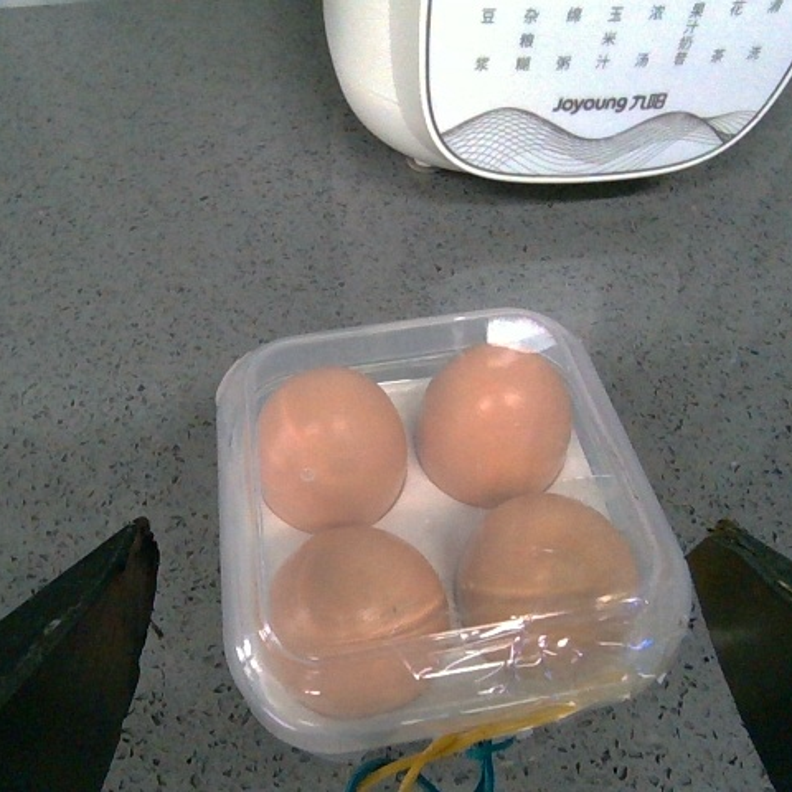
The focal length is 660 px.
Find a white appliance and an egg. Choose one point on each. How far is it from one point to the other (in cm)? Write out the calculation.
White appliance: pixel (492, 89), depth ~ 24.6 cm
Egg: pixel (492, 436), depth ~ 16.0 cm
Difference across the image ~ 12.7 cm
Depth difference = 24.6 - 16.0 = 8.6 cm
Distance = sqrt(difference across the image**2 + depth difference**2) = sqrt(12.7**2 + 8.6**2) = 15.3 cm
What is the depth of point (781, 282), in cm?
27.4
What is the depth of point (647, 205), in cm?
30.6
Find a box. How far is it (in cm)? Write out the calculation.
Position in the image: (482, 675)
Edges: (222, 565), (646, 481)
Size in the image = sqrt((646 - 222)**2 + (565 - 481)**2) = 432 px
Real size ~ 9.7 cm
Distance = focal length * real size / size in the image = 660 * 9.7 / 432 = 14.8 cm
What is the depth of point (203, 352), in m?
0.248
